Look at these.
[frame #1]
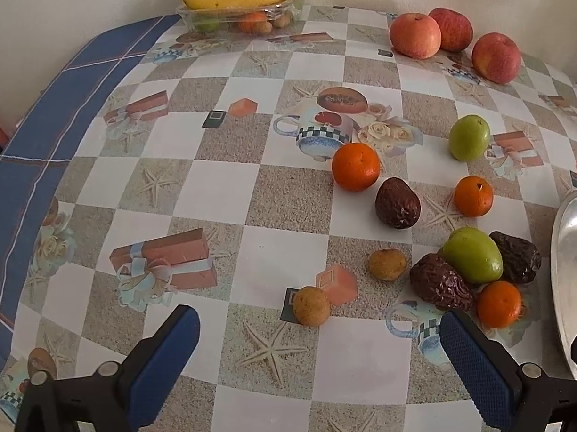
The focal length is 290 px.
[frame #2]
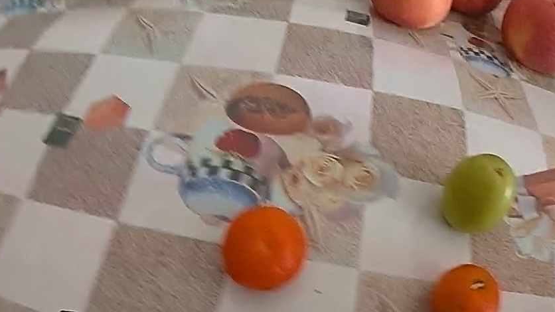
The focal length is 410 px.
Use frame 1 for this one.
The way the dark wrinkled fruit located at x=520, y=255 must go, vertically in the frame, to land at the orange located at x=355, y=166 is up.
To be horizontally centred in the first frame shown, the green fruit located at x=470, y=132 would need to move left.
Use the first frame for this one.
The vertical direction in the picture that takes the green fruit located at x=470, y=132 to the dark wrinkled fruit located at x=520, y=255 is down.
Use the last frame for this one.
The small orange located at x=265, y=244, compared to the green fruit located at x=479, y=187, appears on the left side in the image.
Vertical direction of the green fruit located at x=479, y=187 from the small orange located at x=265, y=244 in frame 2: up
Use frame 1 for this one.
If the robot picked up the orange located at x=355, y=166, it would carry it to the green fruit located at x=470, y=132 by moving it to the right in the frame.
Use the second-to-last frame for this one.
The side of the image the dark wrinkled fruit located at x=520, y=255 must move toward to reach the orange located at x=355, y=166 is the left.
